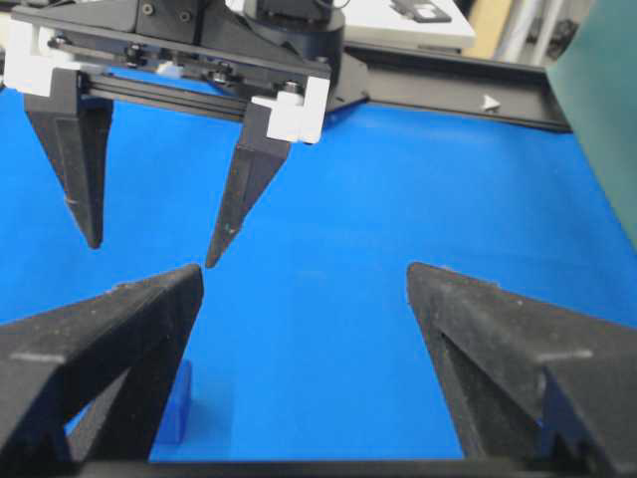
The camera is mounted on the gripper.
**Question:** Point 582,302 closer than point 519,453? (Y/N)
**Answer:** N

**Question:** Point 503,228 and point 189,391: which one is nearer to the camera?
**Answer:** Point 189,391

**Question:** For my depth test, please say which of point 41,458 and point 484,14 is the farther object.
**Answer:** Point 484,14

